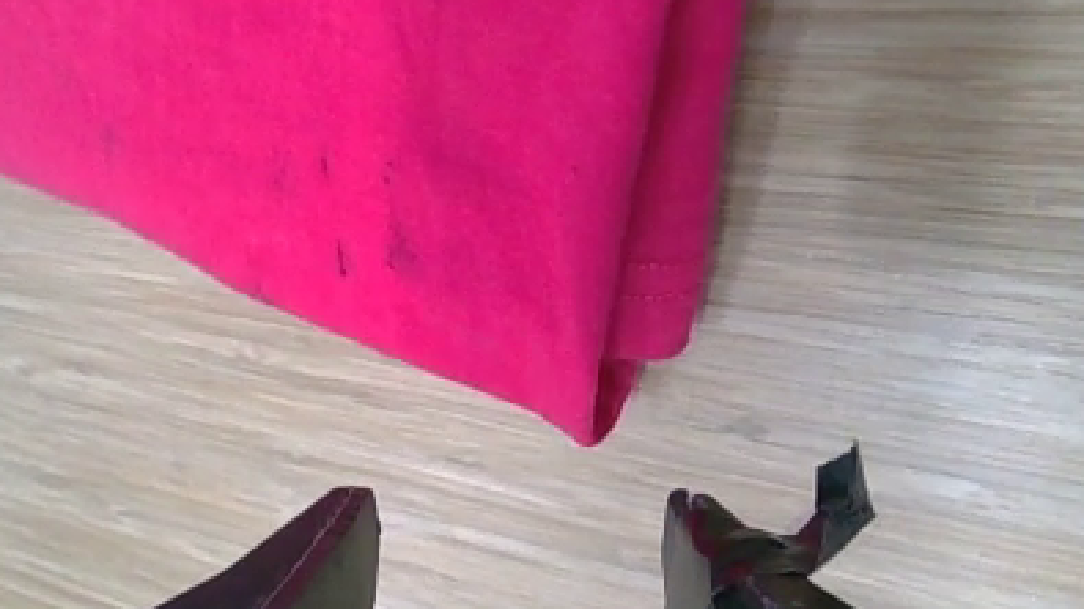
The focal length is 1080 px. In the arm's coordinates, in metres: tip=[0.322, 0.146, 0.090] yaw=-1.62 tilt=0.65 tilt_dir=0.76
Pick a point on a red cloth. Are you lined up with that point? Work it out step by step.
Red cloth: at (358, 9)
Going straight down, the gripper lands at: (712, 323)
Offset right in the picture ≈ -0.065 m
Offset up in the picture ≈ 0.057 m
Picture right, in the arm's axes = (cos(yaw), sin(yaw)) = (cos(-1.62), sin(-1.62)) = (-0.049, -0.999)
Picture up, in the arm's axes = (-sin(yaw), cos(yaw)) = (0.999, -0.049)
Move = offset right * picture right + offset up * picture up = -0.065 * (-0.049, -0.999) + 0.057 * (0.999, -0.049) = (0.060, 0.062) m
Goal = tip + move = (0.322, 0.146) + (0.060, 0.062) = (0.382, 0.208) m
Distance to move = sqrt(0.060^2 + 0.062^2) = 0.086 m
Lined up (within 0.02 m)? 0.086 >= 0.02, so no
